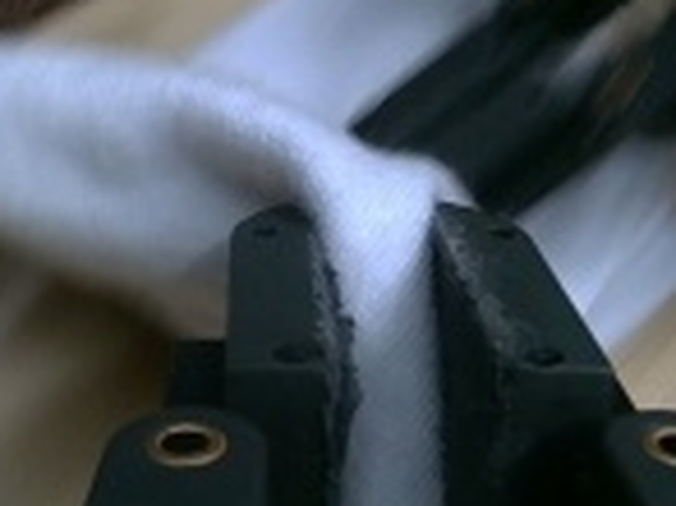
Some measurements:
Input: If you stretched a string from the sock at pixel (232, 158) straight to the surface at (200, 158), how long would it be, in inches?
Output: 0.2
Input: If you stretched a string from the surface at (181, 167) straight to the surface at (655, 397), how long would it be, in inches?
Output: 4.4
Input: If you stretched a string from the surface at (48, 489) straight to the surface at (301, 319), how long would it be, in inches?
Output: 3.1
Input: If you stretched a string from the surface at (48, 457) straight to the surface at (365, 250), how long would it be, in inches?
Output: 2.9
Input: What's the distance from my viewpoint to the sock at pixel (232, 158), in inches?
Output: 4.2
